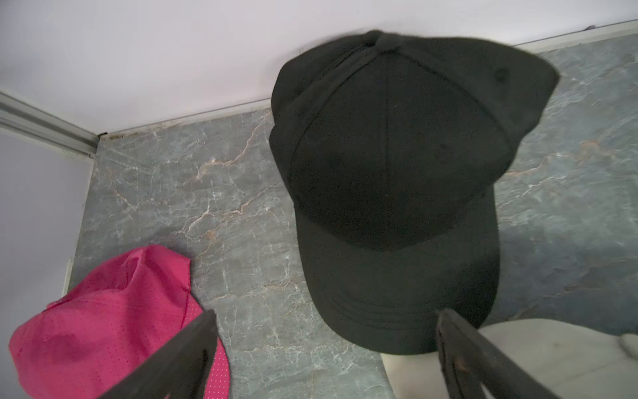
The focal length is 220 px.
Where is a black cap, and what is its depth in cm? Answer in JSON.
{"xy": [404, 117], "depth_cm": 13.3}
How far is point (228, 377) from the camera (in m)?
0.23
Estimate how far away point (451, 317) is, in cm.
8.3
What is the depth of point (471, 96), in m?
0.13
